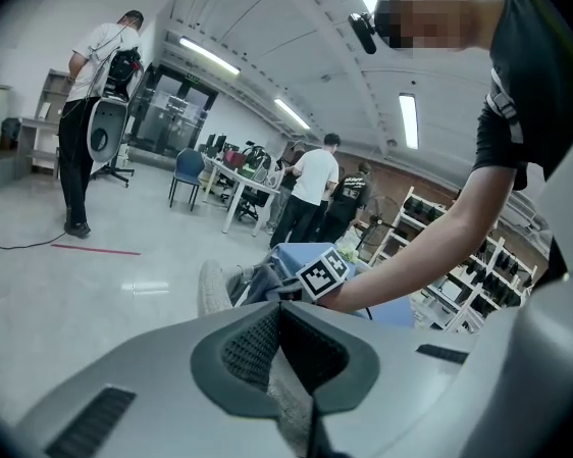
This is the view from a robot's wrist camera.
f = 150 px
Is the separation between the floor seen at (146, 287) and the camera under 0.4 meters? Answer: No.
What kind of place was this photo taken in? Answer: It was taken indoors, in a large workshop or office-like room with a pale, shiny floor.
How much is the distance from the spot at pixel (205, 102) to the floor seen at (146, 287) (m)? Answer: About 5.28 meters.
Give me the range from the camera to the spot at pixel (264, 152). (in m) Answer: About 1.85 meters.
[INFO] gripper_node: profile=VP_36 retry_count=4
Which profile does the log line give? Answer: VP_36
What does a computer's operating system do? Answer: It manages the computer's hardware and lets other programs run on it.
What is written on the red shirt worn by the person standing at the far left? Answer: The person at the far left is wearing a white shirt, not a red one.
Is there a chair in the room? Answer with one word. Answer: Yes
